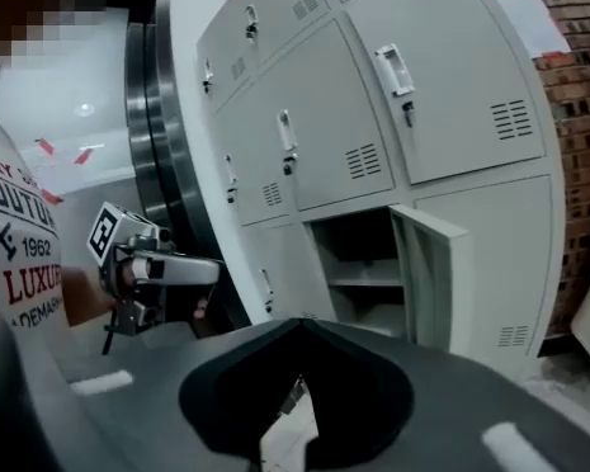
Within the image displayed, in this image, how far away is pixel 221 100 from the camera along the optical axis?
1.956ft

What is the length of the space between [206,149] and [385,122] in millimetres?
655

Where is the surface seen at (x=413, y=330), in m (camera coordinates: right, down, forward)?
(0.294, 0.244, 0.410)

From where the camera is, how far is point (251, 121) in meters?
0.54

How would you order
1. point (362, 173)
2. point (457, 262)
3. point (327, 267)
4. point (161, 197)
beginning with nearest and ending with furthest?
point (457, 262)
point (362, 173)
point (327, 267)
point (161, 197)

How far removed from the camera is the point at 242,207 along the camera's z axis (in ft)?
2.27

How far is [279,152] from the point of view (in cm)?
50.6

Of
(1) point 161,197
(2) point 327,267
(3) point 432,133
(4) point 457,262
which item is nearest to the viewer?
(4) point 457,262

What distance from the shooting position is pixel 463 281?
135 millimetres

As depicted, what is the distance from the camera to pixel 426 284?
0.25 metres

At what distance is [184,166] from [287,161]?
40.1cm

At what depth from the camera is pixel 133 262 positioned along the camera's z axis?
19.1 cm

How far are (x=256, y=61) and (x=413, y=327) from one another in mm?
865

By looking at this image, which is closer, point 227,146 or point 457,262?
point 457,262

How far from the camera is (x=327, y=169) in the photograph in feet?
1.41

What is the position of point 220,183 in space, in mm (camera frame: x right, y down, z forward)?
(-298, -206, 722)

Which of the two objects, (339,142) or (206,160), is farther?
(206,160)

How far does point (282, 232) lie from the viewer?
1.961ft

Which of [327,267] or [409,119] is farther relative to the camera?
[327,267]

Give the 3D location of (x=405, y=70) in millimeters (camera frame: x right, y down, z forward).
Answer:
(196, -300, 245)

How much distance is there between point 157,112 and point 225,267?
2.165ft

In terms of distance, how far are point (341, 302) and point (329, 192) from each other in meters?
0.38

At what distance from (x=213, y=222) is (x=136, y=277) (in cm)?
52.7
